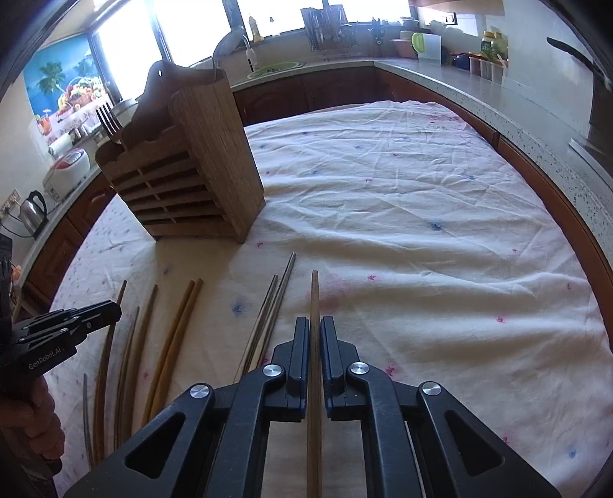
[request] Next: point column 335, row 395 or point column 480, row 403, which is closer to the camera?
[reply] Point column 335, row 395 sits closer.
[request] Next: point column 355, row 246 or point column 477, row 141, which is closer to the camera?
[reply] Point column 355, row 246 sits closer.
[request] Next: point column 433, row 141 or point column 130, row 213, which is closer to the camera?
[reply] Point column 433, row 141 sits closer.
[request] what's the real distance point column 335, row 395 to point column 404, row 236
[inches]
[reply] Looks like 5.4 inches.
[request] depth of point column 404, row 236
[inches]
[reply] Point column 404, row 236 sits about 6.7 inches away.
[request] Give the 3D distance separating point column 433, row 141 and point column 480, row 403. [inches]
[reply] Close to 12.0 inches.
[request] Point column 355, row 246 is how far from point column 477, row 141, in inches?
[reply] Best guess: 11.0 inches.
